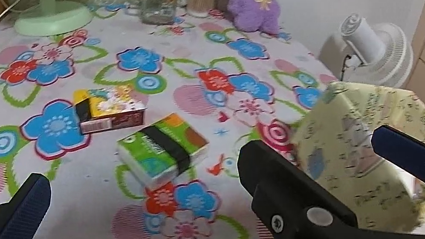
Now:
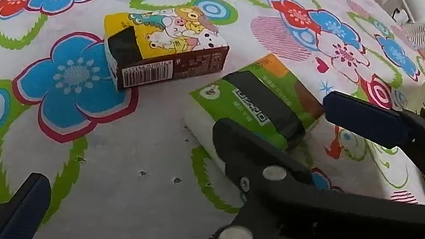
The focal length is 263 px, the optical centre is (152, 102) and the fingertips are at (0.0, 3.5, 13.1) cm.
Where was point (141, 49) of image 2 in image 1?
[92, 111]
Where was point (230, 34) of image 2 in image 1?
[156, 100]
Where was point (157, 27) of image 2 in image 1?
[103, 98]
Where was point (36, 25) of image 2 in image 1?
[33, 92]
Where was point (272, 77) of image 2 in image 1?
[170, 127]
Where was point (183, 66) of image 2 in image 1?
[116, 121]
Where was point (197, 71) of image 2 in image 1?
[126, 124]
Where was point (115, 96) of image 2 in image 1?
[78, 137]
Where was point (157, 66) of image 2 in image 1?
[101, 121]
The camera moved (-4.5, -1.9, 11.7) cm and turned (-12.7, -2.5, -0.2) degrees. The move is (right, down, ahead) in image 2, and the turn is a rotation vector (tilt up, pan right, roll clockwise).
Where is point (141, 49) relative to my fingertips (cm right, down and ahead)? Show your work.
Match in image 1: (92, 111)
Lens distortion: too large to triangulate
Depth by eye ≈ 15.3 cm
Right of the camera = (x - centre x) * depth / focal length = (141 - 152) * 15.3 / 263 = -0.6 cm
Down from the camera = (y - centre y) * depth / focal length = (49 - 102) * 15.3 / 263 = -3.1 cm
Offset = (right, down, depth) - fingertips = (-0.6, -3.1, 15.3) - (0.0, 3.5, 13.1) = (-0.6, -6.6, 2.2) cm
Between the fingers? no
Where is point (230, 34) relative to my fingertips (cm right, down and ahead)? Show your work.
Match in image 1: (156, 100)
Lens distortion: too large to triangulate
Depth by eye ≈ 20.5 cm
Right of the camera ≈ 6.4 cm
Down from the camera ≈ -5.6 cm
Offset = (right, down, depth) - fingertips = (6.4, -5.6, 20.5) - (0.0, 3.5, 13.1) = (6.4, -9.1, 7.4) cm
Between the fingers? no
